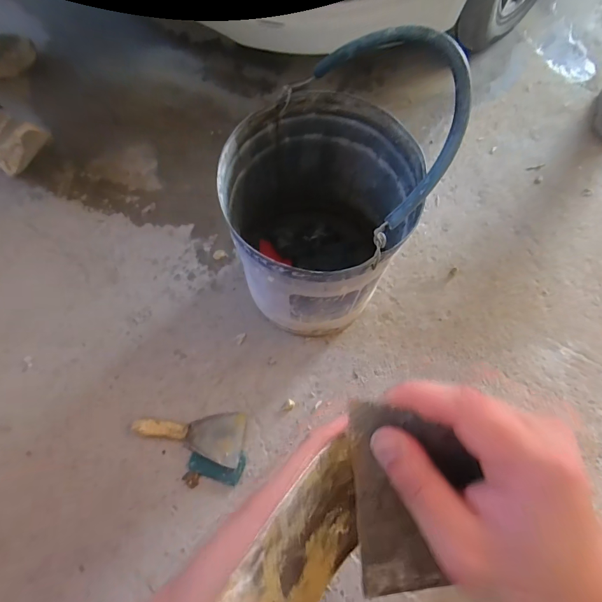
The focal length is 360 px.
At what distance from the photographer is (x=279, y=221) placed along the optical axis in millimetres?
722

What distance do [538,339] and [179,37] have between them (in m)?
1.24

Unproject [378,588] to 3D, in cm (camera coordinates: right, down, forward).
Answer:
(4.5, 16.6, 21.0)

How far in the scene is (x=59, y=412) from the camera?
68.2cm

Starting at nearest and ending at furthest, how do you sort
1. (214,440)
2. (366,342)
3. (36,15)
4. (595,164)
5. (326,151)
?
(326,151)
(214,440)
(366,342)
(595,164)
(36,15)

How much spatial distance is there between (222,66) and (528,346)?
1.06m

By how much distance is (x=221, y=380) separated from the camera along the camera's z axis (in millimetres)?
712

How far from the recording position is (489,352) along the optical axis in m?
0.75

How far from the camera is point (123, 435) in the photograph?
2.201 feet

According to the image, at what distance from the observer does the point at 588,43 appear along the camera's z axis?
1139mm

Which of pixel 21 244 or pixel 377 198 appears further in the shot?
pixel 21 244

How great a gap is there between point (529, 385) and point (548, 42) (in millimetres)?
1111

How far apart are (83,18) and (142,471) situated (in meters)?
1.36

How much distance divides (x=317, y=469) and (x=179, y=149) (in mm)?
930

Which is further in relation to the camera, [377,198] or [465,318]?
[465,318]

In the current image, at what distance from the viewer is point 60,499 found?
24.85 inches

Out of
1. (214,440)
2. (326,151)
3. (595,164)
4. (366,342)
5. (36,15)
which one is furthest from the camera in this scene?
(36,15)

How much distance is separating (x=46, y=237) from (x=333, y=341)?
26.66 inches

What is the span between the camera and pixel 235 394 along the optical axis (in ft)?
2.32

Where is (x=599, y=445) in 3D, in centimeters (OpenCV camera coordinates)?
(58.1, 28.2, 71.0)

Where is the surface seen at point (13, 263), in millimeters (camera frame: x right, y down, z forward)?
(-627, -82, 794)

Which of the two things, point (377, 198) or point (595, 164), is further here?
point (595, 164)

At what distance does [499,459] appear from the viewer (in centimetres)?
15.7
